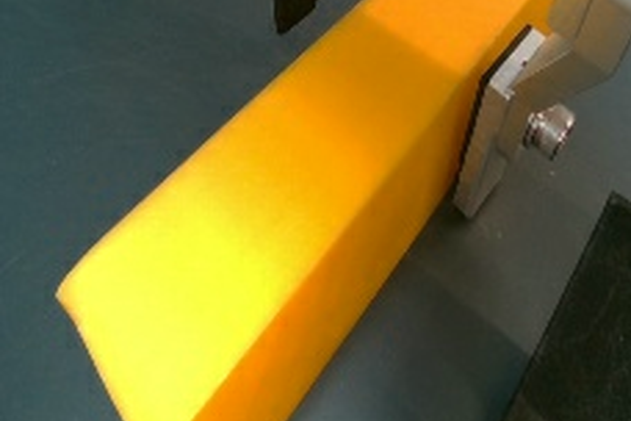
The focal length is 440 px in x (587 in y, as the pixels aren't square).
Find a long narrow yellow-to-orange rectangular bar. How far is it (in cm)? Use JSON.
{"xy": [214, 306], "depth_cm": 8.0}
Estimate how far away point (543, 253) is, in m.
0.126
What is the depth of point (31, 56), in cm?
17.9
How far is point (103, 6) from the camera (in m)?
0.195
